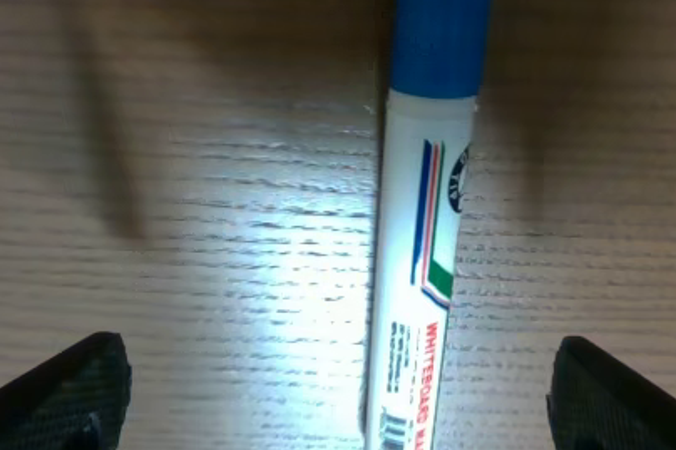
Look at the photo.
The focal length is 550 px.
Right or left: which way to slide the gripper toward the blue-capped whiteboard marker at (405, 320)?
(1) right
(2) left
1
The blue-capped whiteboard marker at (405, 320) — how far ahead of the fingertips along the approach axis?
0.6 centimetres
